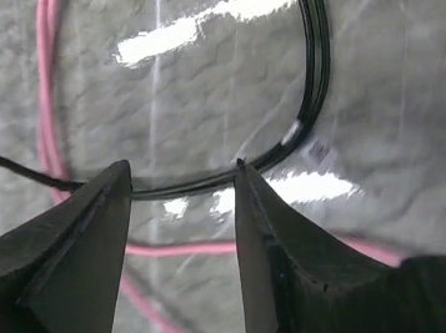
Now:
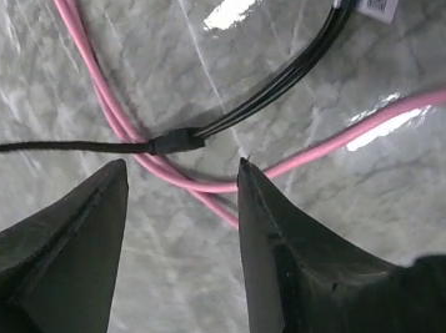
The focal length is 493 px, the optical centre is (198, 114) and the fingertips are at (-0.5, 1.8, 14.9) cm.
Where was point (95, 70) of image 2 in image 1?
[47, 98]
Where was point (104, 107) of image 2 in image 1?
[39, 134]
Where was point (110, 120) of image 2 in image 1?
[40, 147]
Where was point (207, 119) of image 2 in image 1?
[136, 183]
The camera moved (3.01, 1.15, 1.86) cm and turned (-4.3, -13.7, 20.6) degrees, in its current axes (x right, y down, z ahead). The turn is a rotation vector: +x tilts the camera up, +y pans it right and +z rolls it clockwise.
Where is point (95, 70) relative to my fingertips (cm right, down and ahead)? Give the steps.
Match in image 1: (47, 98)
Lens distortion: small
Without the rotation = (47, 98) rotated by (4.3, 13.7, -20.6) degrees = (164, 94)
Shift in x = 164 - 95 = 69 px
Pixels from centre = 164 - 198 = -34 px
Depth = (focal length * move right - pixels from centre * move ahead) / shift = (493 * 3.01 - (-34) * 1.86) / 69 = (1483.93 - (-63.24)) / 69 = 1547.17 / 69 = 22.4 cm
Right of the camera = (x - centre x) * depth / focal length = (95 - 198) * 22.4 / 493 = -4.7 cm
Down from the camera = (y - centre y) * depth / focal length = (70 - 114) * 22.4 / 493 = -2.0 cm
Offset = (right, down, depth) - fingertips = (-4.7, -2.0, 22.4) - (-0.5, 1.8, 14.9) = (-4.2, -3.8, 7.5) cm
Between the fingers? no
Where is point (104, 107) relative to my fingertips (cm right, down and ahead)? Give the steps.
Match in image 1: (39, 134)
Lens distortion: small
Without the rotation = (39, 134) rotated by (4.3, 13.7, -20.6) degrees = (170, 129)
Shift in x = 170 - 104 = 66 px
Pixels from centre = 170 - 198 = -28 px
Depth = (focal length * move right - pixels from centre * move ahead) / shift = (493 * 3.01 - (-28) * 1.86) / 66 = (1483.93 - (-52.08)) / 66 = 1536.01 / 66 = 23.3 cm
Right of the camera = (x - centre x) * depth / focal length = (104 - 198) * 23.3 / 493 = -4.4 cm
Down from the camera = (y - centre y) * depth / focal length = (107 - 114) * 23.3 / 493 = -0.3 cm
Offset = (right, down, depth) - fingertips = (-4.4, -0.3, 23.3) - (-0.5, 1.8, 14.9) = (-3.9, -2.1, 8.4) cm
Between the fingers? no
